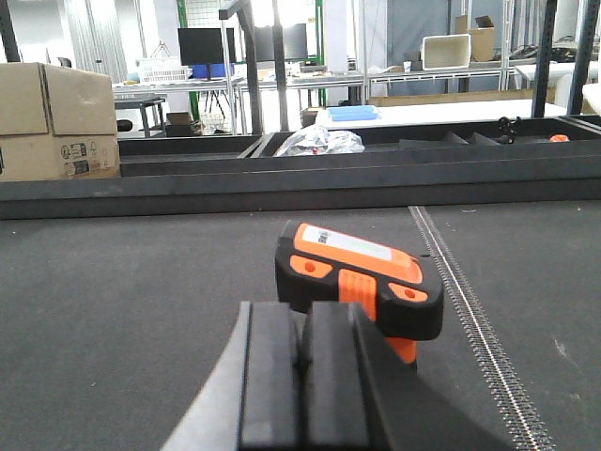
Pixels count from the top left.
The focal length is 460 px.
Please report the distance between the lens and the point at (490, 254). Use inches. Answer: Approximately 25.7 inches.
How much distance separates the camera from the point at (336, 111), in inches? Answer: The point at (336, 111) sits about 90.2 inches away.
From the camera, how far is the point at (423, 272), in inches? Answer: 11.1 inches or so.
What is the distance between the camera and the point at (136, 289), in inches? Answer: Looks like 24.7 inches.
